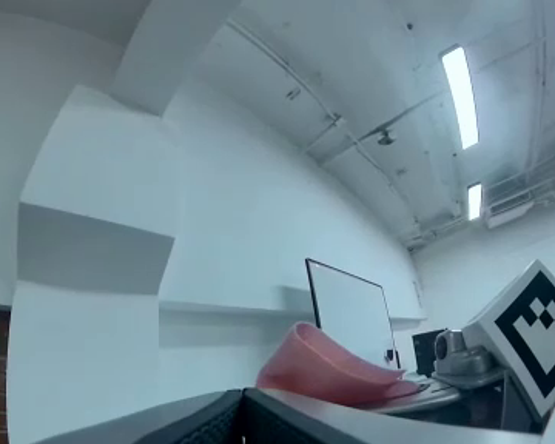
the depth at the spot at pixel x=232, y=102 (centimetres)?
185.5 centimetres
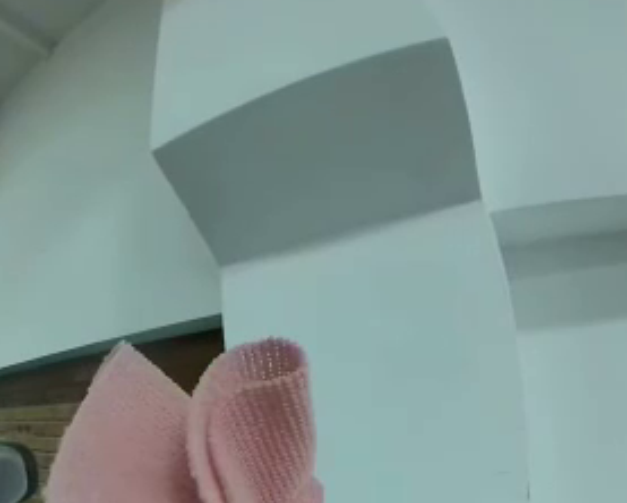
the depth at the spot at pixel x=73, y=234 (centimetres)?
82.7 centimetres
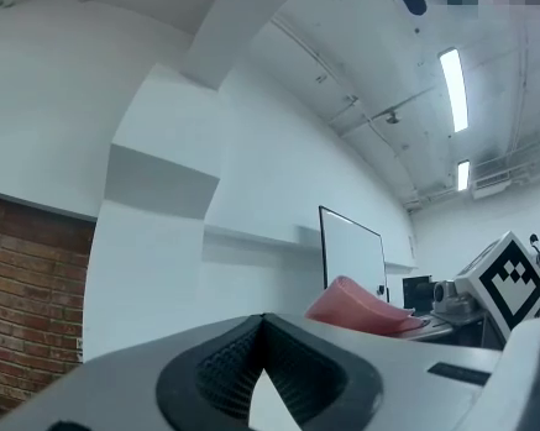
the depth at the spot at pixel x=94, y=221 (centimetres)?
57.7 centimetres
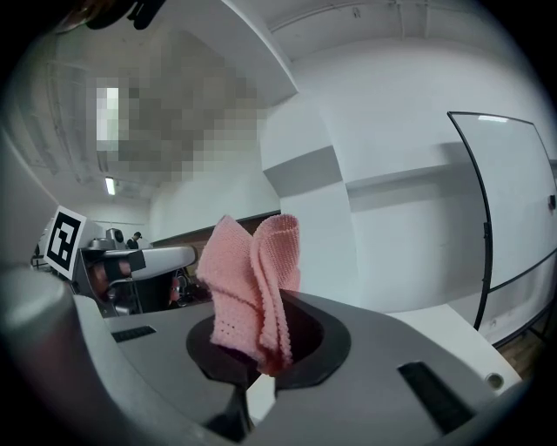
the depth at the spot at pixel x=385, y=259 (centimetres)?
66.7 centimetres
